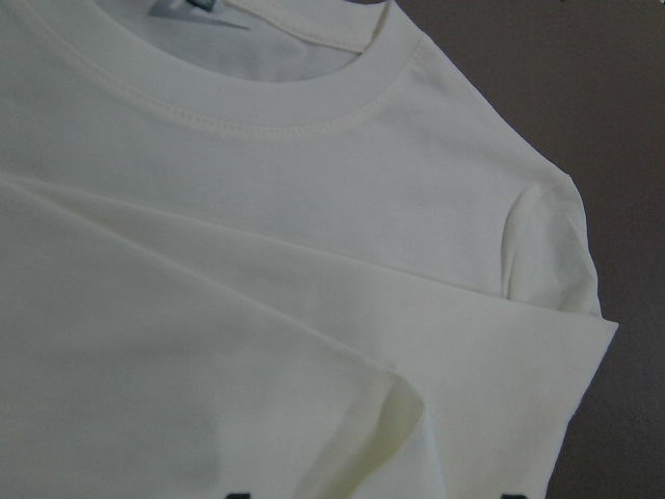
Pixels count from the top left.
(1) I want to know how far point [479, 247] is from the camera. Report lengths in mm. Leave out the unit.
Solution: 242
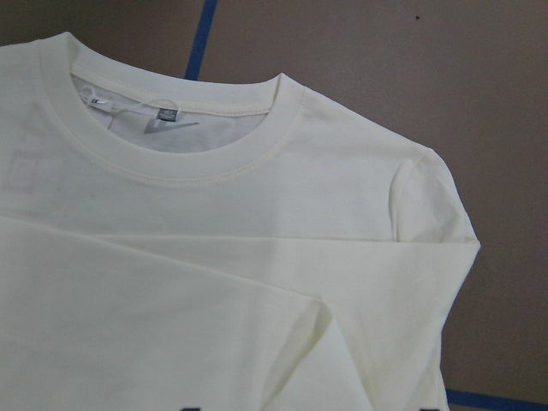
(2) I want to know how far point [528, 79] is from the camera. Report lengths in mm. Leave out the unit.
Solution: 375
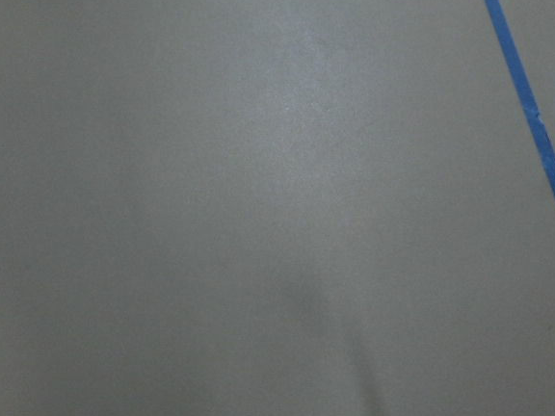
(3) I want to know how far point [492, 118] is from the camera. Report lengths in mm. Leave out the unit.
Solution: 279
